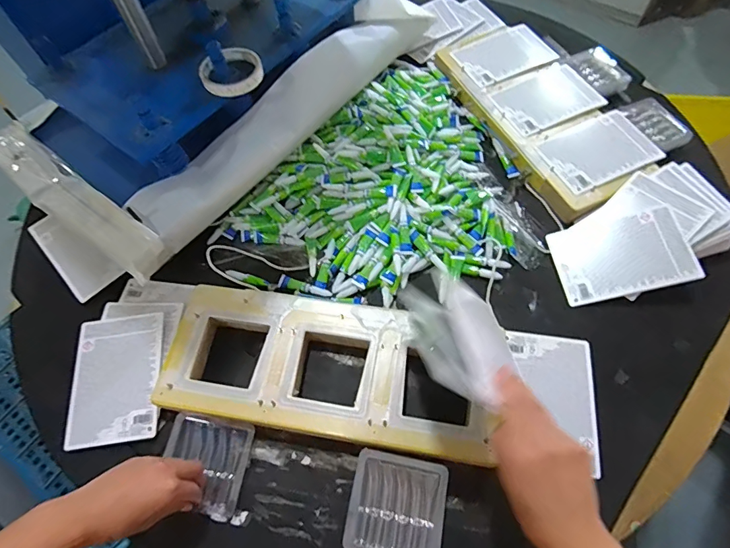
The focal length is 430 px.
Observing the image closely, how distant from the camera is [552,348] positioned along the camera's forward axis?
57.6 centimetres

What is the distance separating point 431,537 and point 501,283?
1.104ft

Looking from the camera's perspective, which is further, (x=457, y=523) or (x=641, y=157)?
(x=641, y=157)

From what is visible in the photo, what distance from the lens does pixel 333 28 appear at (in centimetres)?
72.9

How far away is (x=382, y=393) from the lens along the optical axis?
1.710ft

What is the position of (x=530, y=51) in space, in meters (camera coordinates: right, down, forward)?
(0.310, -0.417, 0.803)

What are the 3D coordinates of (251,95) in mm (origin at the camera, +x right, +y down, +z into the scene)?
(-177, -279, 672)

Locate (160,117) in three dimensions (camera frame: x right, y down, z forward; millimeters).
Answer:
(-281, -215, 589)

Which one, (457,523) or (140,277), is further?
(140,277)

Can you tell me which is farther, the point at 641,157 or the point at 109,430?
the point at 641,157

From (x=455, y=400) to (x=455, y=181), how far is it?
0.340 meters

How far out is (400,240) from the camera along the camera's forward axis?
2.090 ft

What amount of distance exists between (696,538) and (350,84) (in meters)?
1.458

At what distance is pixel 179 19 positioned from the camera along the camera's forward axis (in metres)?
0.697

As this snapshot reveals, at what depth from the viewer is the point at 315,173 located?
692mm

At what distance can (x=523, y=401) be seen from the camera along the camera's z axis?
1.252ft

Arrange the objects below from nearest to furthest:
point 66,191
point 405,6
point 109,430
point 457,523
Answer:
1. point 457,523
2. point 109,430
3. point 66,191
4. point 405,6

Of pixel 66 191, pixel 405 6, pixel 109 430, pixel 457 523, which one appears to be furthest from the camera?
pixel 405 6

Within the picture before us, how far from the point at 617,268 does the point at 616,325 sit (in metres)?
0.081

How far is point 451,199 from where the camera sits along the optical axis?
2.186ft

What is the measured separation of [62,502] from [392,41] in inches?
31.98

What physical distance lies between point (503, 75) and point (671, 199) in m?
0.353

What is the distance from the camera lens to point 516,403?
0.378 m
